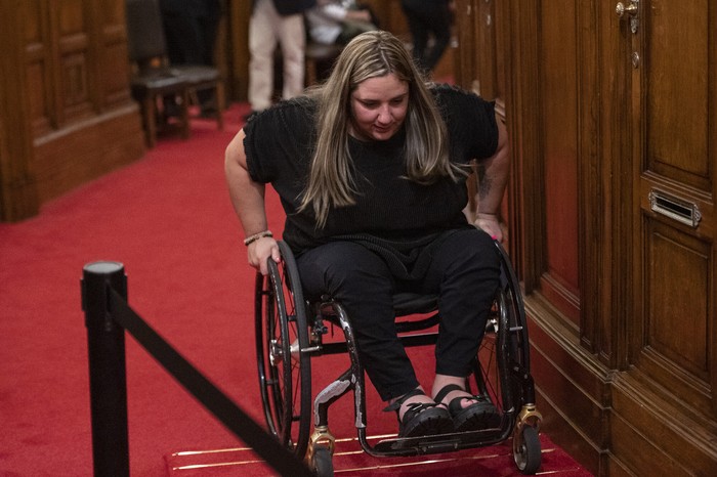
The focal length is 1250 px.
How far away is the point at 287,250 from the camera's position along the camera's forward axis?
2.93 meters

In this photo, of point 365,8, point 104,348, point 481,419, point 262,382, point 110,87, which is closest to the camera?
point 104,348

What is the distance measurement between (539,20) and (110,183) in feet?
12.7

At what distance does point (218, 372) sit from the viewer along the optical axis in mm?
3996

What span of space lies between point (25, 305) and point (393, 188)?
2.22 meters

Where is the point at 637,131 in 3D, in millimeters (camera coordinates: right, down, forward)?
(627, -240, 2805)

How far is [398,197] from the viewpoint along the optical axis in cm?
303

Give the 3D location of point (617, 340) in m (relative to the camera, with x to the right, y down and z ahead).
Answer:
(0.62, 0.24, 2.99)

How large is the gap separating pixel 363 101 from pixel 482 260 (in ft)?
1.54

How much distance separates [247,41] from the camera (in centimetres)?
925

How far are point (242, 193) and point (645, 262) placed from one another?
1.01 m

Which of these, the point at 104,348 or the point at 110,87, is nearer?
the point at 104,348

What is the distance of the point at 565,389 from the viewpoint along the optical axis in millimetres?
3275

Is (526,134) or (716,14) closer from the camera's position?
(716,14)

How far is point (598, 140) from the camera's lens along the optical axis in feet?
9.80

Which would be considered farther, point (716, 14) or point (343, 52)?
point (343, 52)

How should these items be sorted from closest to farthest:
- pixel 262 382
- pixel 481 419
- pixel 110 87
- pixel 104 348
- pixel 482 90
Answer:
pixel 104 348
pixel 481 419
pixel 262 382
pixel 482 90
pixel 110 87

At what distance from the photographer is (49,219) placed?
601 centimetres

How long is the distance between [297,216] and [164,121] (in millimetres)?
5359

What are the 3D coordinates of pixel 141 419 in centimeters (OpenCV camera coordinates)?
(-63, 52, 361)

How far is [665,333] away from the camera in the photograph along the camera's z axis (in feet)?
9.23

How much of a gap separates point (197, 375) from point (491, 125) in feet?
4.44

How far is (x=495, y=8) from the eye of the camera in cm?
414
